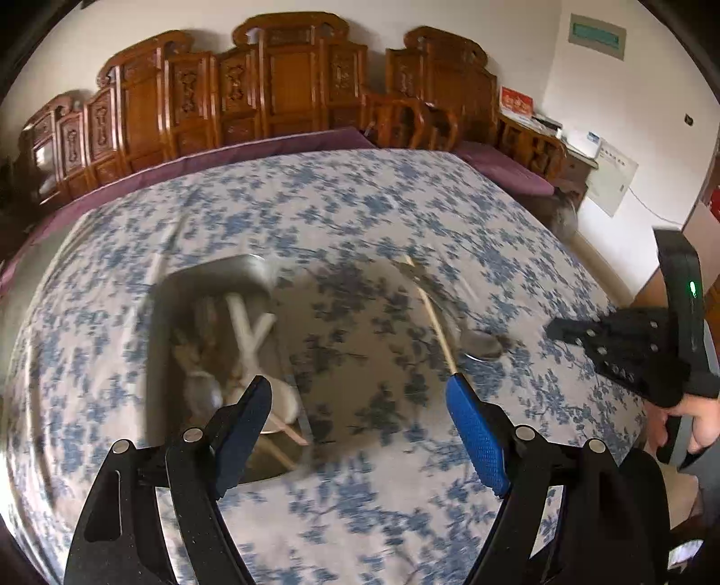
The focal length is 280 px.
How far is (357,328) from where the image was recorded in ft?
0.917

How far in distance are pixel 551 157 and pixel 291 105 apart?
1264 millimetres

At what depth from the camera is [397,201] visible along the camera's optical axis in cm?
45.6

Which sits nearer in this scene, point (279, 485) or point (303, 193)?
point (279, 485)

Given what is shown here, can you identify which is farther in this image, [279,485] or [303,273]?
[303,273]

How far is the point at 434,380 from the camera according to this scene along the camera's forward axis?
24.7 centimetres

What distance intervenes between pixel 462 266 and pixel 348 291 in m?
0.165

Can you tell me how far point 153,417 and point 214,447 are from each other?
14.7 cm

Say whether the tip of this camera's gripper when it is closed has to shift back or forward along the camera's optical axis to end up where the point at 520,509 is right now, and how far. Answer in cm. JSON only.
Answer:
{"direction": "back", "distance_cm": 8.7}

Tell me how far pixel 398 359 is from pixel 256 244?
241 millimetres

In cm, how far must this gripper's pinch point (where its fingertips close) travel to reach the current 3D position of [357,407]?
10.9

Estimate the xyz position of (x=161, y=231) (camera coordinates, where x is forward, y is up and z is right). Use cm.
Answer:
(36.5, 12.5, -33.2)

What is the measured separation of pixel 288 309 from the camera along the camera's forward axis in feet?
0.943

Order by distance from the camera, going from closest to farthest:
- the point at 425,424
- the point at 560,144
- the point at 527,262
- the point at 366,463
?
1. the point at 366,463
2. the point at 425,424
3. the point at 527,262
4. the point at 560,144

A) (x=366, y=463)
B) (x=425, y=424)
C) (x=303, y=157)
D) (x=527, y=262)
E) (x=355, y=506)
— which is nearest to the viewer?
(x=355, y=506)

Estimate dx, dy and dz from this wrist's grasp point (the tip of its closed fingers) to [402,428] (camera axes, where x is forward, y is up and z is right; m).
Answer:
(0.086, -0.068, 0.037)

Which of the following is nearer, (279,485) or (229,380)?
(279,485)

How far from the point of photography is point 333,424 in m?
0.214

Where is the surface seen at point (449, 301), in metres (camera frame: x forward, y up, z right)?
(0.314, 0.005, 0.106)

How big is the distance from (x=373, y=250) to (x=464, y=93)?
4.649ft

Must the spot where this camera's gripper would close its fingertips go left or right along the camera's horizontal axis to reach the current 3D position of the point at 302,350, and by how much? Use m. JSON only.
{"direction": "left", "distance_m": 0.054}

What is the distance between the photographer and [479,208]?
0.480 meters

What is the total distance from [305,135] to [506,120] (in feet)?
3.632

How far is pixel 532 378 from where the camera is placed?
0.253m

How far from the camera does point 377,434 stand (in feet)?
0.694

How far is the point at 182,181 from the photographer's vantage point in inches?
19.20

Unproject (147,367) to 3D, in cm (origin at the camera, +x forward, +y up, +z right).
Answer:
(17.0, -4.9, -17.0)
